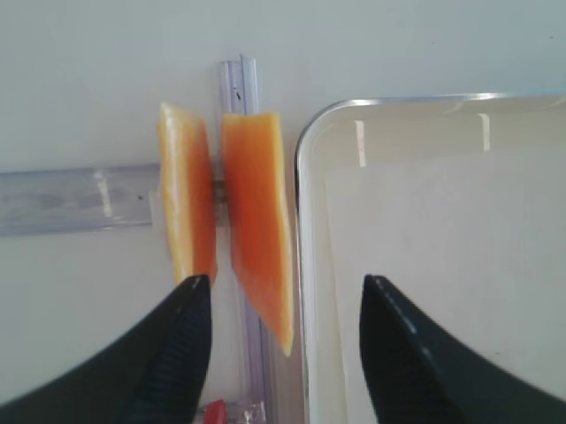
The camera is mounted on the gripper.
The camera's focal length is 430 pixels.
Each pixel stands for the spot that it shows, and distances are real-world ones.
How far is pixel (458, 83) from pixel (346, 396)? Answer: Roughly 7.7 in
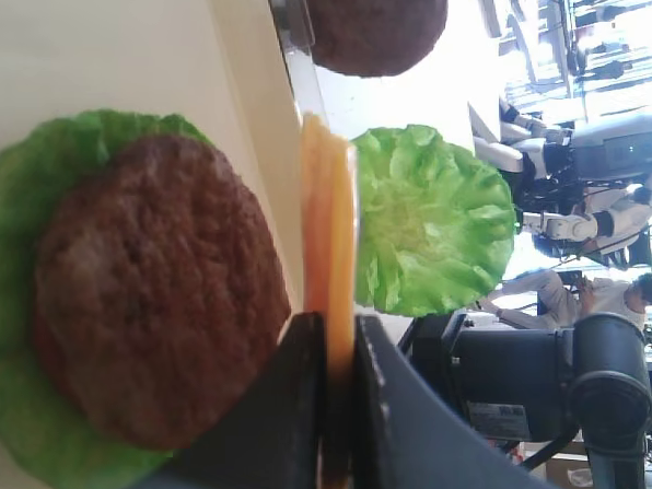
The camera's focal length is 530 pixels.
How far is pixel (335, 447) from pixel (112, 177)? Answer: Roughly 3.4 in
